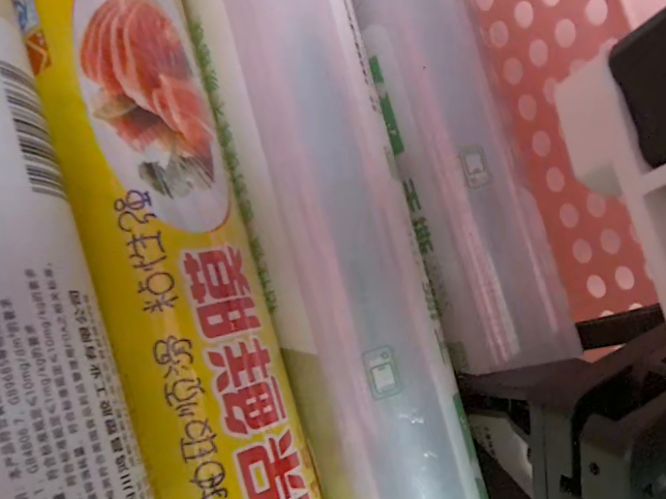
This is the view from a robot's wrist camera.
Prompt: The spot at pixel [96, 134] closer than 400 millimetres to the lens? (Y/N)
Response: Y.

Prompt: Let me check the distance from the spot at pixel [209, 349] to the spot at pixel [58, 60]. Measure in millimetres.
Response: ~70 millimetres.

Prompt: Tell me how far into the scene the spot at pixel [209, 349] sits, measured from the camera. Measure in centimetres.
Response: ~17.1 centimetres.

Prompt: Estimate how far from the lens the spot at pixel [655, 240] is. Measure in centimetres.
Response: ~13.8 centimetres.

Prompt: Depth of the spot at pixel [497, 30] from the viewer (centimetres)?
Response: ~26.8 centimetres.

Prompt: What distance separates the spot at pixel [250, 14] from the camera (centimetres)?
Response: ~19.9 centimetres.

